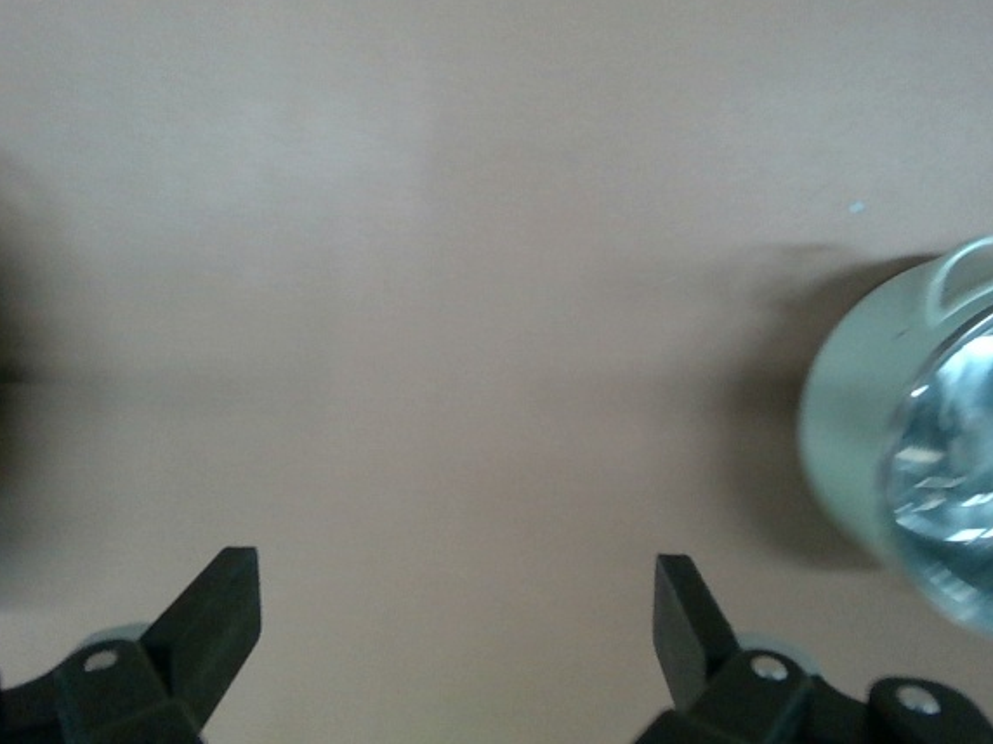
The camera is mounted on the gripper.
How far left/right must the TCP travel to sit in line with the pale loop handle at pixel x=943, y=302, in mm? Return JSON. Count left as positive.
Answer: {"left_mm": -290}
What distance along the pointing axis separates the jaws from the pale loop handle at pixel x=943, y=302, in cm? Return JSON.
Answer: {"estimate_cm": 26.4}
